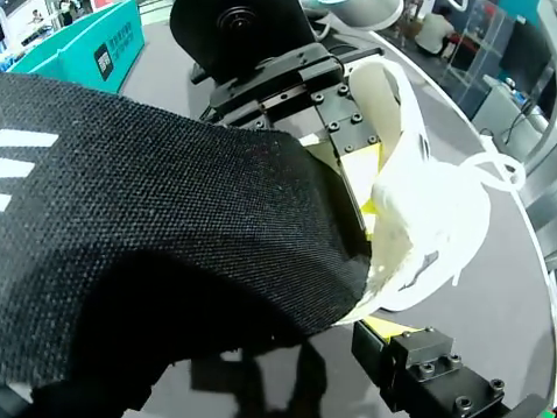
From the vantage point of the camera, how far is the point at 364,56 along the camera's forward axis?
12.2 cm

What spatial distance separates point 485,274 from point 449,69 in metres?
2.208

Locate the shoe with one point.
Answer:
(424,219)

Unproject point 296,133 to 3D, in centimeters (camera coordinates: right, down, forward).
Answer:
(2.1, -8.7, 27.4)

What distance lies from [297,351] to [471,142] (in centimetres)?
42.0

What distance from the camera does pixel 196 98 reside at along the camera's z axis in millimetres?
304

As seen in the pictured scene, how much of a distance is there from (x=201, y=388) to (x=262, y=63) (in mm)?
224

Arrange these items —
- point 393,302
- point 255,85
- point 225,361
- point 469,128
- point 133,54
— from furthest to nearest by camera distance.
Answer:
1. point 133,54
2. point 469,128
3. point 393,302
4. point 225,361
5. point 255,85

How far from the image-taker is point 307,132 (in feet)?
0.907

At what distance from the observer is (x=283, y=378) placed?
149mm

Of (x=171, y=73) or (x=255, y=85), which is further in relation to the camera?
(x=171, y=73)

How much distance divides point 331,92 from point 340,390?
0.202m

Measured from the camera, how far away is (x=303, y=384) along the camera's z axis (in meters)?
0.147

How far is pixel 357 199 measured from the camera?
10.6 cm

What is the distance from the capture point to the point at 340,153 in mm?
109

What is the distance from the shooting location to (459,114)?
362 millimetres

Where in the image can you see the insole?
[122,209]

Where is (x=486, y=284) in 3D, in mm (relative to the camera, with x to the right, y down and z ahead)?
(233, 78, 192)

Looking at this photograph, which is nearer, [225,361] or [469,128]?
[225,361]
